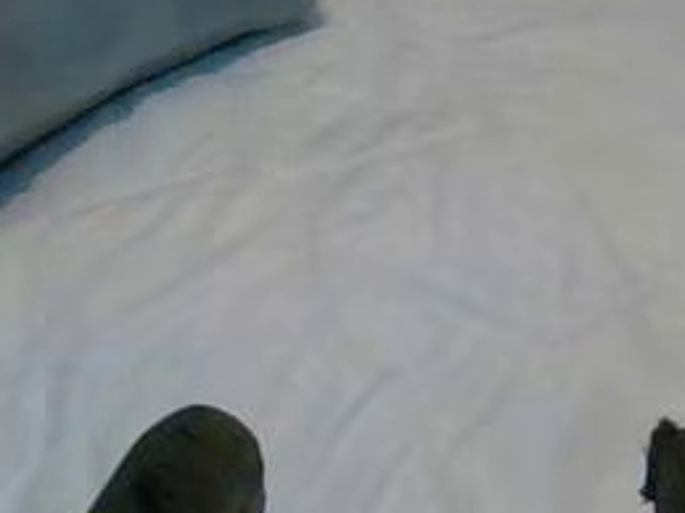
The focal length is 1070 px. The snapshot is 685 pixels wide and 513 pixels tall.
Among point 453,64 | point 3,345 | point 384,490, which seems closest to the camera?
point 384,490

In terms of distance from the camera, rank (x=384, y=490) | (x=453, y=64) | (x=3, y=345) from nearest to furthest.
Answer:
1. (x=384, y=490)
2. (x=3, y=345)
3. (x=453, y=64)

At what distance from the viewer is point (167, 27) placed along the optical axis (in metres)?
0.521

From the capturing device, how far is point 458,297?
379 mm

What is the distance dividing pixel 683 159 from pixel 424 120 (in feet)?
0.376

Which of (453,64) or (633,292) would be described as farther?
(453,64)

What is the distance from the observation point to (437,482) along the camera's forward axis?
1.037 feet

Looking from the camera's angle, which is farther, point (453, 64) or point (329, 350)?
point (453, 64)

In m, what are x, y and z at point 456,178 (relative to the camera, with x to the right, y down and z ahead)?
(0.046, -0.031, 0.439)

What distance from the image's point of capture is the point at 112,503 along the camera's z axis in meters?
0.083

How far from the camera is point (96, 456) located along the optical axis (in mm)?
353

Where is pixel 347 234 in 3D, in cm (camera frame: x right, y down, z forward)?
(0.2, -0.8, 41.8)

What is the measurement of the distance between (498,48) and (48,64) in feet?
0.680

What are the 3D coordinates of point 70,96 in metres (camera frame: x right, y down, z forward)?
(-0.123, -0.070, 0.495)

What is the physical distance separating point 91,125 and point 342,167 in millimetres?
135

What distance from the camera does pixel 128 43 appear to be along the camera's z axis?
50.8 centimetres

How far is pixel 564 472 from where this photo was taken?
0.311 meters

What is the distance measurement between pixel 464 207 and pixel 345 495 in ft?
0.475

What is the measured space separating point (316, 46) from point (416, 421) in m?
0.271

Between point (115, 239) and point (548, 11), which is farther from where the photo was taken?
point (548, 11)

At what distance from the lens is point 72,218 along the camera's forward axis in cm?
46.0

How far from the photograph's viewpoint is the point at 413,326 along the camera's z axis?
37.1 centimetres

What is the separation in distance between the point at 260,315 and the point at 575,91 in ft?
0.616
